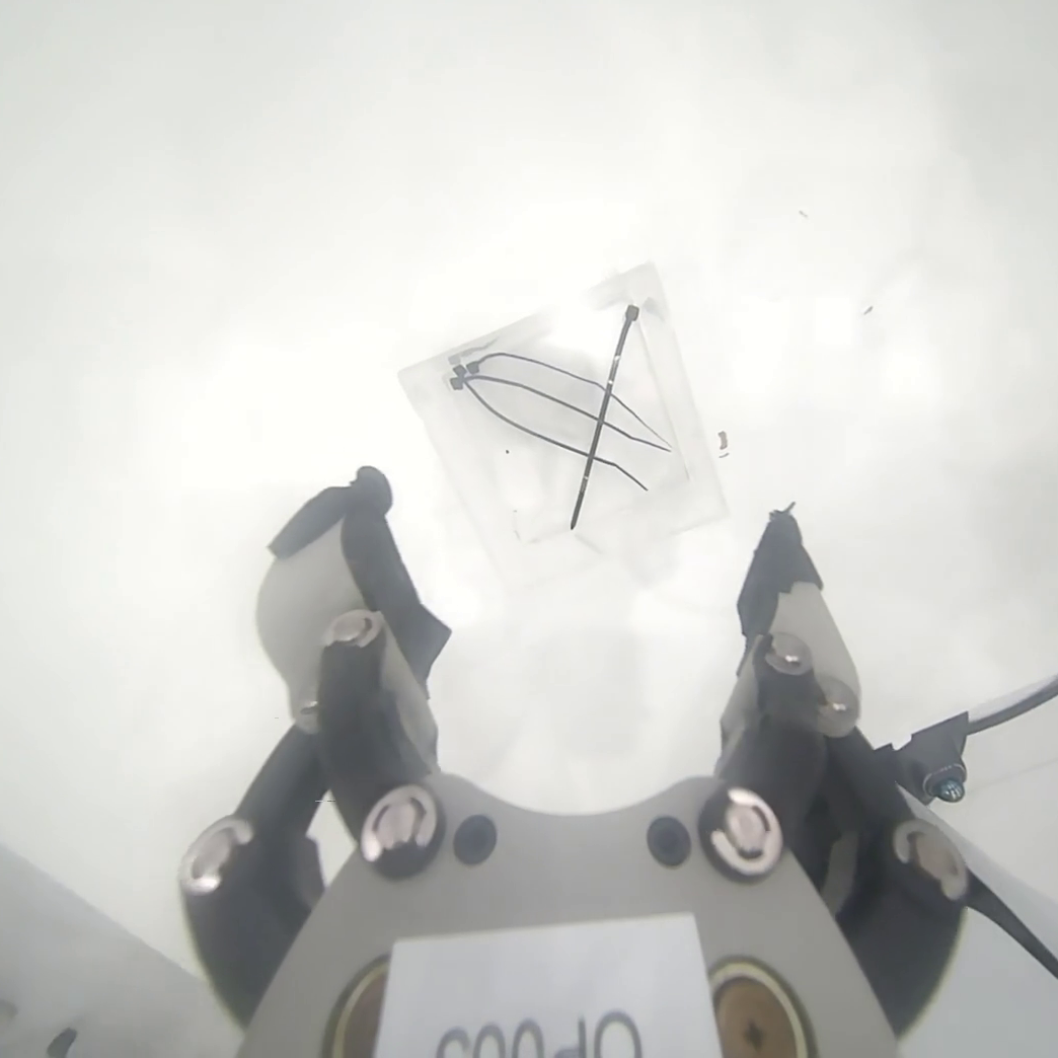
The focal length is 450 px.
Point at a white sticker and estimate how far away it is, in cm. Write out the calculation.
Position in the image: (609, 989)
Endpoints: (388, 986), (707, 986)
Size in the image = 707 - 388 = 319 px
Actual size: about 3.3 cm
Depth = focal length * actual size / size in the image = 450 * 3.3 / 319 = 4.7 cm
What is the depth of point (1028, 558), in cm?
22.7
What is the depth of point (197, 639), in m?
0.228
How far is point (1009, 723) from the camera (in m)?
1.152
